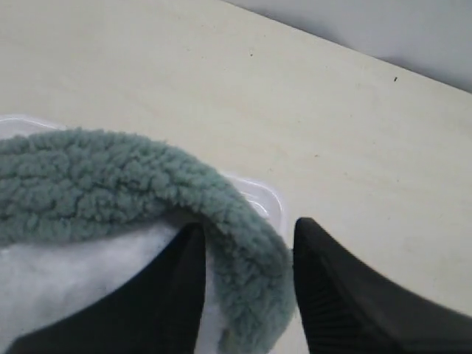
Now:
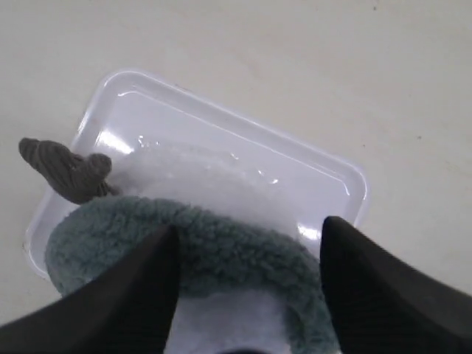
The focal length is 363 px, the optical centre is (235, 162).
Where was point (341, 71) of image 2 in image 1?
[234, 105]
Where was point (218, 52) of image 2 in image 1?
[112, 96]
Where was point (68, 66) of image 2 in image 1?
out of view
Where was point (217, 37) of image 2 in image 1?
[109, 83]
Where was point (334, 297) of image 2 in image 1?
on the gripper
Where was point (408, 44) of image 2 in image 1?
[285, 80]
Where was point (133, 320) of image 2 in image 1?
on the gripper
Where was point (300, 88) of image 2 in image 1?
[199, 122]
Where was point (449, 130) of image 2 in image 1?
[338, 145]
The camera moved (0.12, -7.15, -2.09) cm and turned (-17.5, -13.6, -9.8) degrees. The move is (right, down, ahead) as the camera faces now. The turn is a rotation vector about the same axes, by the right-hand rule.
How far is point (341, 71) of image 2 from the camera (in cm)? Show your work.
Same point in image 1: (234, 105)
Lens distortion: small
Corrected for the turn = (234, 105) rotated by (17.5, 13.6, 9.8) degrees = (348, -14)
Parallax in y = -14 − 71 = -85 px
Pixels from centre = -14 − 162 = -176 px
Depth = (focal length × move down − pixels from centre × move ahead) ÷ parallax = (363 × (-7.15) − (-176) × (-2.09)) ÷ (-85) = (-2595.45 − 367.84) ÷ (-85) = -2963.29 ÷ (-85) = 34.9 cm
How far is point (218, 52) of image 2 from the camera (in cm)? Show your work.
Same point in image 1: (112, 96)
Lens distortion: small
Corrected for the turn = (112, 96) rotated by (17.5, 13.6, 9.8) degrees = (218, -38)
Parallax in y = -38 − 52 = -90 px
Pixels from centre = -38 − 162 = -200 px
Depth = (focal length × move down − pixels from centre × move ahead) ÷ parallax = (363 × (-7.15) − (-200) × (-2.09)) ÷ (-90) = (-2595.45 − 418) ÷ (-90) = -3013.45 ÷ (-90) = 33.5 cm
